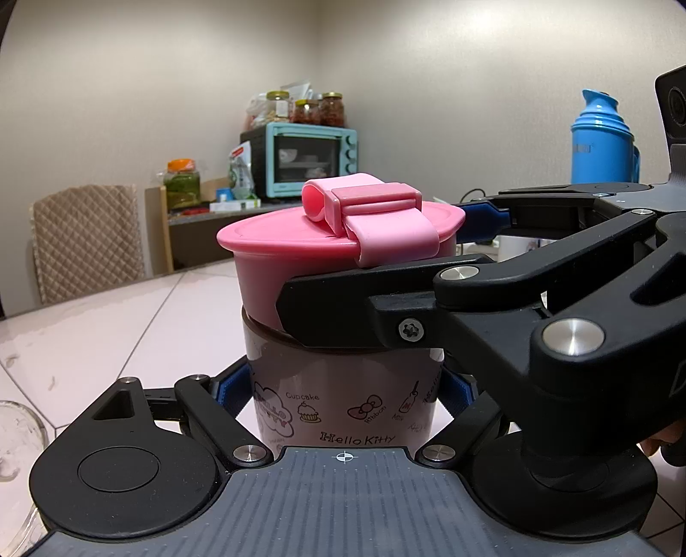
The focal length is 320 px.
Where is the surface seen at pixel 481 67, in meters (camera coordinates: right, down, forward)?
(0.472, -0.741, 0.846)

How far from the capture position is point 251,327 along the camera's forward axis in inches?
4.09

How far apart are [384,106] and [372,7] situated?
542 mm

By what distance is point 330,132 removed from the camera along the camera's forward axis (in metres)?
1.205

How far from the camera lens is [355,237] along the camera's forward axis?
84 millimetres

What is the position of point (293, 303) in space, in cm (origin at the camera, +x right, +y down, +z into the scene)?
(-1.3, 0.5, 8.6)

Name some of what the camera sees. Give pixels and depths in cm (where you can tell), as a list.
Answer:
- blue thermos (603, 137)
- wide pink cap (300, 262): 8.6 cm
- Hello Kitty bottle (343, 399): 8.9 cm

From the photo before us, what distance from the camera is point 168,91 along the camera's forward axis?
97.3cm

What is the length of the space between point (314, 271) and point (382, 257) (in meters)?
0.019

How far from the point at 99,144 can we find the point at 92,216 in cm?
30.4

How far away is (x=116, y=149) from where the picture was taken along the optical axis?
910 millimetres

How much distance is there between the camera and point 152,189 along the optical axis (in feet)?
3.337

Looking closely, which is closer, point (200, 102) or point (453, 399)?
point (453, 399)

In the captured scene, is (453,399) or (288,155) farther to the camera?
(288,155)

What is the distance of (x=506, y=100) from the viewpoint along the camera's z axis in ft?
2.716

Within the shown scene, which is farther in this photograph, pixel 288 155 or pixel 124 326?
pixel 288 155

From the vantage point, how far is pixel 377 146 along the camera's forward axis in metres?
1.261

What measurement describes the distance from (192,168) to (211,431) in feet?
3.871
